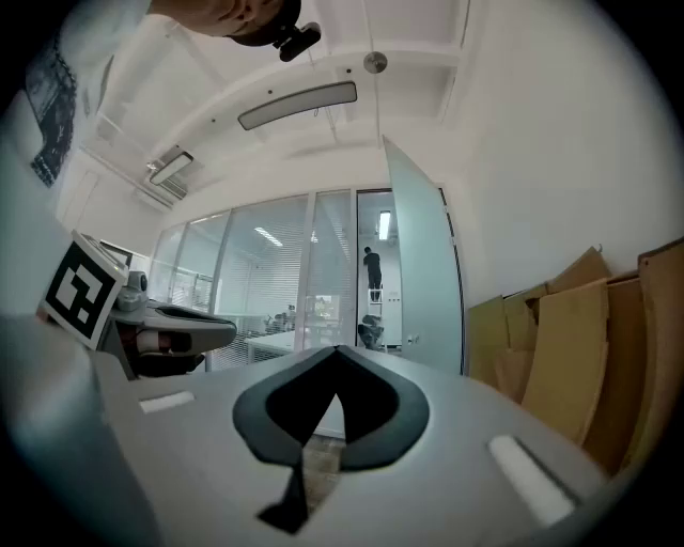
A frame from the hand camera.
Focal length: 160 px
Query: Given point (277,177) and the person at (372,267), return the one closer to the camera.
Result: the person at (372,267)
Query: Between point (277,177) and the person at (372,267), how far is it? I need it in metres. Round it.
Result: 1.5 m
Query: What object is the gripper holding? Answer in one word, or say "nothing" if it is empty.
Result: Nothing
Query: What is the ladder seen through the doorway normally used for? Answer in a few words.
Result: Reaching high places
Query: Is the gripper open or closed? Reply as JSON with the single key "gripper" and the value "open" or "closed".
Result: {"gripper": "closed"}
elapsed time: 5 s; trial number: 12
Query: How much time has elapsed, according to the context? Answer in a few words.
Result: 5 seconds
